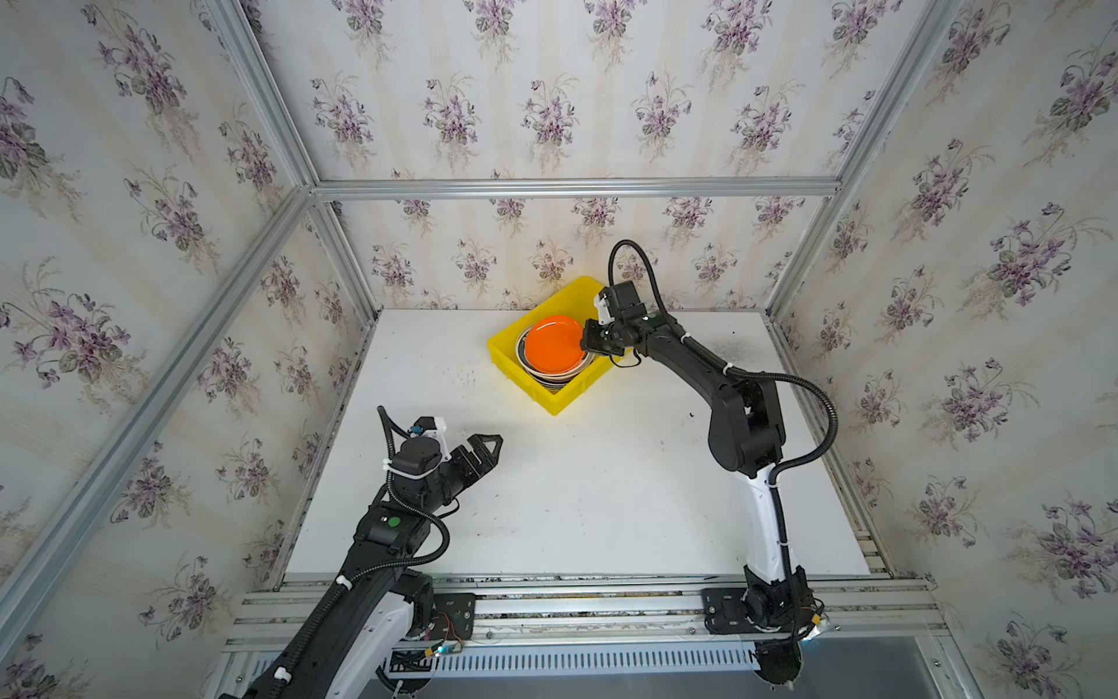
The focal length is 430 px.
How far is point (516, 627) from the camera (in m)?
0.733
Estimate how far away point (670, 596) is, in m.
0.779
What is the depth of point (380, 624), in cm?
57.8
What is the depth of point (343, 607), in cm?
48.0
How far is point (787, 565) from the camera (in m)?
0.646
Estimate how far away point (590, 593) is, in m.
0.777
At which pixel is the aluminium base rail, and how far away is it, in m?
(535, 624), 0.738 m
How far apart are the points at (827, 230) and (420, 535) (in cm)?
112.7
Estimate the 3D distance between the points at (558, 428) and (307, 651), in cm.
63.3
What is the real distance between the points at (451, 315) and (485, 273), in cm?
16.9
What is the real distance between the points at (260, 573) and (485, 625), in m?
0.443
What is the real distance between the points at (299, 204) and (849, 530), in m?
1.307
